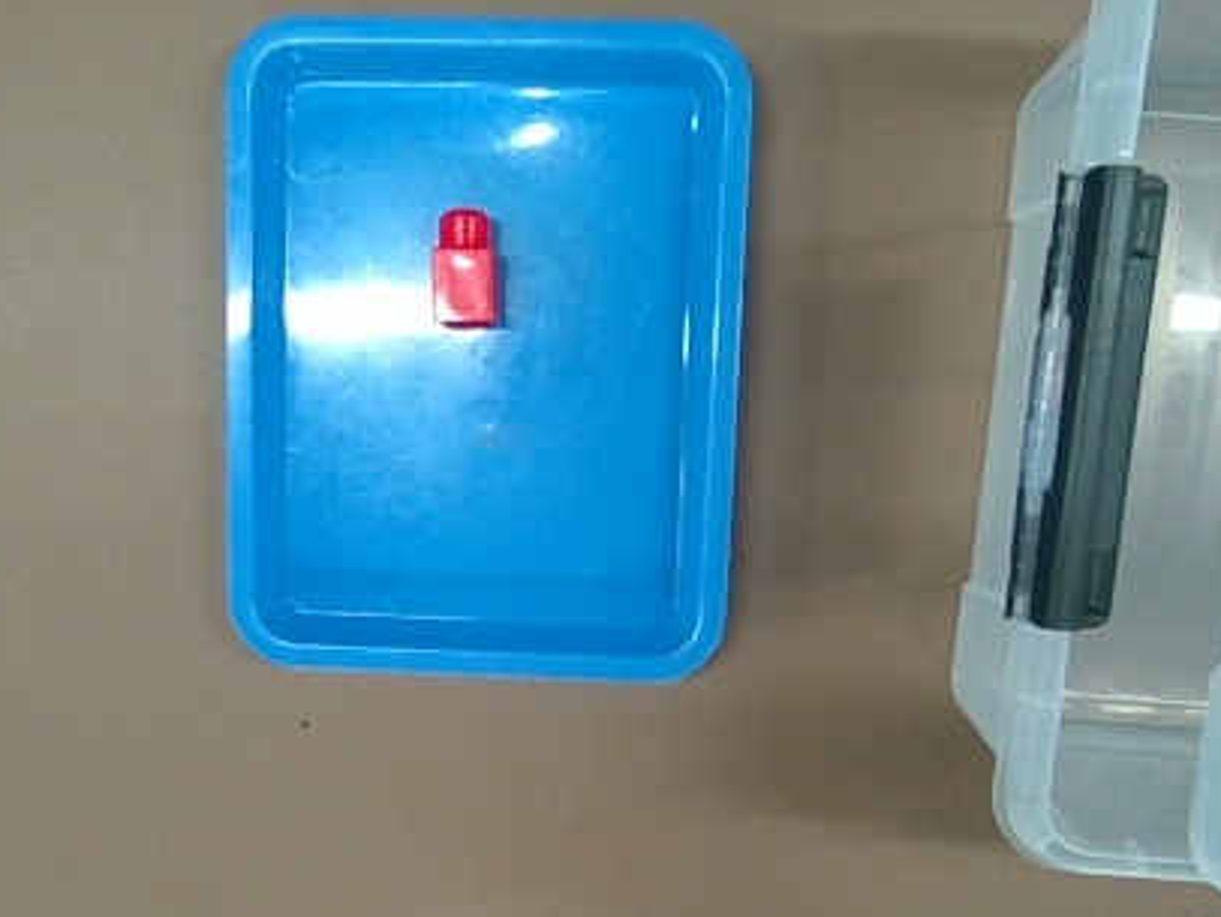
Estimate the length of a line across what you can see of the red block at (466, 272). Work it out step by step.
True size ≈ 6.0 cm
Edges: (466, 208), (466, 329)
Size in pixels = 329 - 208 = 121 px
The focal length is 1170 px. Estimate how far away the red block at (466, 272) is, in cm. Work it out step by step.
Depth = focal length × true size / size in pixels = 1170 × 6.0 / 121 = 58.0 cm
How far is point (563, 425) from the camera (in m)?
0.628
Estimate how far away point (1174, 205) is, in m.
0.597
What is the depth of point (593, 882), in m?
0.669
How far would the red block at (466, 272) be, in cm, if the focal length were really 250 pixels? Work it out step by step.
Depth = focal length × true size / size in pixels = 250 × 6.0 / 121 = 12.4 cm
